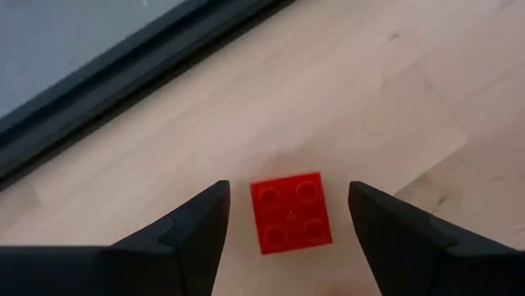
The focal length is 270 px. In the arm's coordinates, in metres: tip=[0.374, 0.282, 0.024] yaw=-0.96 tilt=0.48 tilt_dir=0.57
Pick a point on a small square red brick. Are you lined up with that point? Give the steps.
Small square red brick: at (291, 213)
Going straight down, the gripper lands at: (289, 196)
Gap right in the picture ≈ 0.001 m
Gap up in the picture ≈ -0.007 m
Picture right, in the arm's axes = (cos(yaw), sin(yaw)) = (cos(-0.96), sin(-0.96)) = (0.574, -0.819)
Picture up, in the arm's axes = (-sin(yaw), cos(yaw)) = (0.819, 0.574)
Move = gap right * picture right + gap up * picture up = 0.001 * (0.574, -0.819) + (-0.007) * (0.819, 0.574) = (-0.005, -0.005) m
Goal = tip + move = (0.374, 0.282) + (-0.005, -0.005) = (0.369, 0.277) m
Length of the move = sqrt((-0.005)^2 + (-0.005)^2) = 0.007 m
Lined up (within 0.02 m)? 0.007 < 0.02, so yes
